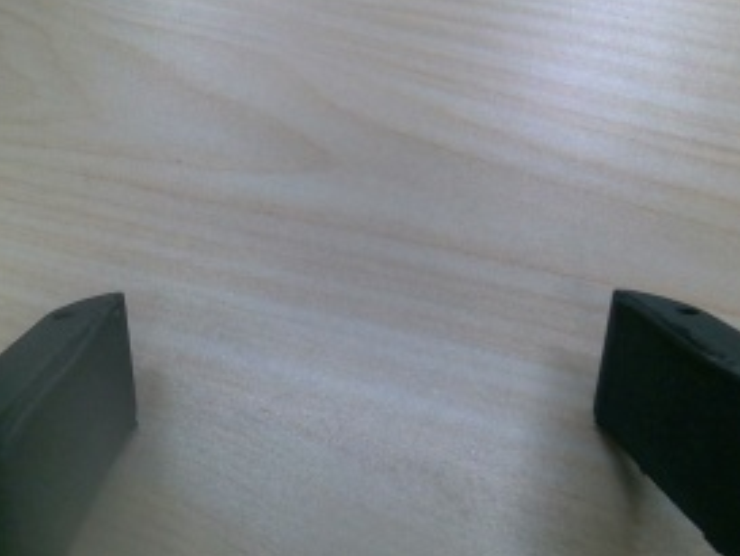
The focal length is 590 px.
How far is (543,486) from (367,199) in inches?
2.81

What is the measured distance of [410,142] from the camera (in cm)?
14.8

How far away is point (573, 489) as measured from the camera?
11.2 cm

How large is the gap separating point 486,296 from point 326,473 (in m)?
0.05

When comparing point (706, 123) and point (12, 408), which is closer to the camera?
point (12, 408)

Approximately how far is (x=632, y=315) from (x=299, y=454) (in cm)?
6.3

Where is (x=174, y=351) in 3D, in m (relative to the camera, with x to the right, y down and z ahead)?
(-0.041, 0.015, 0.120)

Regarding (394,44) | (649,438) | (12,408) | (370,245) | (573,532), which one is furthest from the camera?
(394,44)

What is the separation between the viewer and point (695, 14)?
0.18 m

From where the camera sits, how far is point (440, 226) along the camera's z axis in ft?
0.45

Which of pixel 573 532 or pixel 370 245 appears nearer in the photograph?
pixel 573 532

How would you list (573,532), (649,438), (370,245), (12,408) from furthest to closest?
1. (370,245)
2. (573,532)
3. (649,438)
4. (12,408)

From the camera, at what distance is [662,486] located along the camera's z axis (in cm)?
8.4

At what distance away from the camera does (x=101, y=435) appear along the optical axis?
3.17 inches

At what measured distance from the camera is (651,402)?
0.09m

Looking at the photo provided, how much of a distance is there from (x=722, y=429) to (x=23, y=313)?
12.8cm

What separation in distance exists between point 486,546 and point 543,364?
0.122ft

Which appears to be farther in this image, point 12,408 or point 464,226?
point 464,226

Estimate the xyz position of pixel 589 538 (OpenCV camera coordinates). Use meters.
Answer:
(0.039, 0.047, 0.108)

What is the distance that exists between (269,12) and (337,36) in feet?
0.07

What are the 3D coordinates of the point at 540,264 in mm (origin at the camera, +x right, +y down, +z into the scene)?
(37, -3, 134)

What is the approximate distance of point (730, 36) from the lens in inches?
6.85

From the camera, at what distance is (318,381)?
4.65 inches
